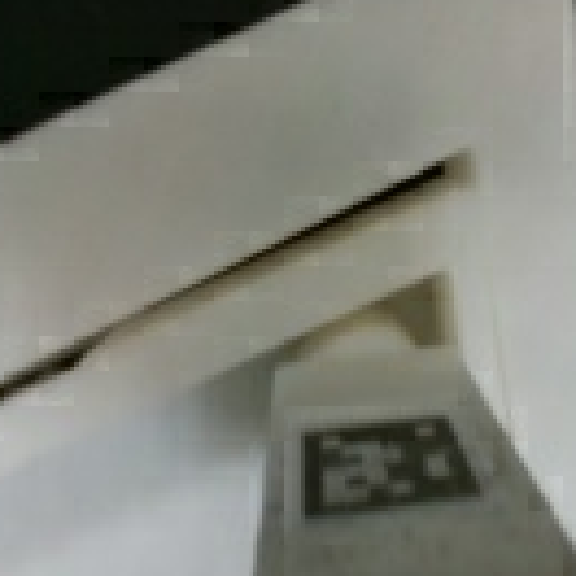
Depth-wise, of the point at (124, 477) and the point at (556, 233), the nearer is the point at (556, 233).
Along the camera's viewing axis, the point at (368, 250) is 110 millimetres out.
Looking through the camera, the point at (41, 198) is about 109 millimetres away.
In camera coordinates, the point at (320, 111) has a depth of 109 millimetres.
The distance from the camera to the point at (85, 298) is 111 millimetres.
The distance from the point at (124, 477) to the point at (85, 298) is 36 millimetres.
